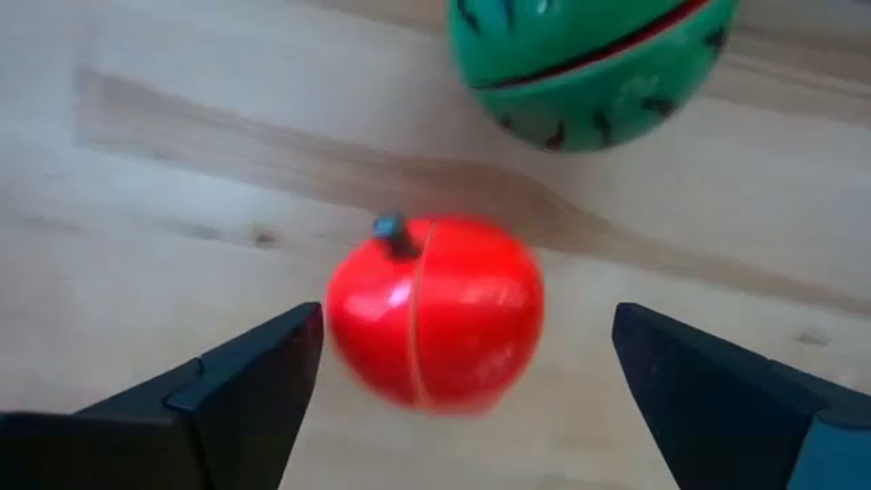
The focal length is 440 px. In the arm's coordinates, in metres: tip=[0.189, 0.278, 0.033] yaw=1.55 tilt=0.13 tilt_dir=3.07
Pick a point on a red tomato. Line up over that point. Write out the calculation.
Red tomato: pixel (434, 312)
Going straight down, the gripper lands at: (479, 325)
Error right in the picture ≈ -0.011 m
Error up in the picture ≈ 0.005 m
Picture right, in the arm's axes = (cos(yaw), sin(yaw)) = (cos(1.55), sin(1.55)) = (0.021, 1.000)
Picture up, in the arm's axes = (-sin(yaw), cos(yaw)) = (-1.000, 0.021)
Move = error right × picture right + error up × picture up = -0.011 × (0.021, 1.000) + 0.005 × (-1.000, 0.021) = (-0.005, -0.011) m
Goal = tip + move = (0.189, 0.278) + (-0.005, -0.011) = (0.184, 0.267) m
Distance to move = √((-0.005)² + (-0.011)²) = 0.012 m
Lined up before moving (within 0.02 m)? 0.012 < 0.02, so yes
